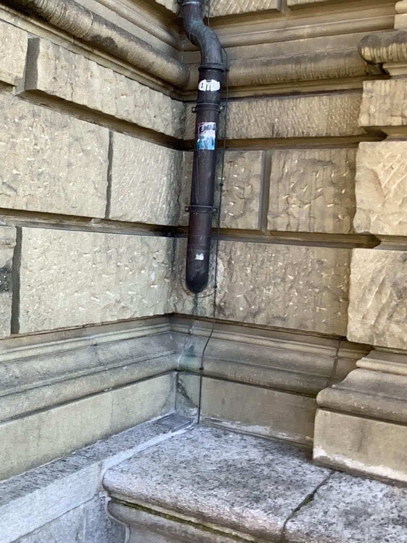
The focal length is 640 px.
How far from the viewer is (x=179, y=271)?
12.1 feet

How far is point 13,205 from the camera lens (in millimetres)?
2487

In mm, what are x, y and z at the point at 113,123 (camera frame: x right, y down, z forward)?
(-447, -730, 3107)

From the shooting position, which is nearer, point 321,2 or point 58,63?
point 58,63

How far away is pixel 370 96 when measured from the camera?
304cm

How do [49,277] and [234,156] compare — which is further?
[234,156]

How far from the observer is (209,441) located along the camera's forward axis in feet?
10.4

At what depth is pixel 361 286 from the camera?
3052 millimetres

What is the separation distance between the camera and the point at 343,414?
3.00m

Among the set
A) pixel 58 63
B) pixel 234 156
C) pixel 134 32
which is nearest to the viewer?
pixel 58 63

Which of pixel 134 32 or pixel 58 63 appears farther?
pixel 134 32

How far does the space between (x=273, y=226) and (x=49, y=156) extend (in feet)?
4.31

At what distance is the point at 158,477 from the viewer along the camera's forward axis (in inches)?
110

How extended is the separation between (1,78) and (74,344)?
49.4 inches

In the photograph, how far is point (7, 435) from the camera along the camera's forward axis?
2.48 metres

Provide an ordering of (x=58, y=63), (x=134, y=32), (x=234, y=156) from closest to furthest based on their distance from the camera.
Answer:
(x=58, y=63), (x=134, y=32), (x=234, y=156)

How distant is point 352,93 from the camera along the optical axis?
3.24m

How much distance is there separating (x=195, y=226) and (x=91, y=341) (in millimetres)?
902

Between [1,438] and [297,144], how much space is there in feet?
6.72

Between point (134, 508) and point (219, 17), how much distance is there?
2.68m

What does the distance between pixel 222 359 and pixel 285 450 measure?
61 cm

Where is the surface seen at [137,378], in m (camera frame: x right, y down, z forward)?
(-0.34, 0.54, 3.31)

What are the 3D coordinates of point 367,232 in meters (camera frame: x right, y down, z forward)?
(0.77, -0.19, 3.06)
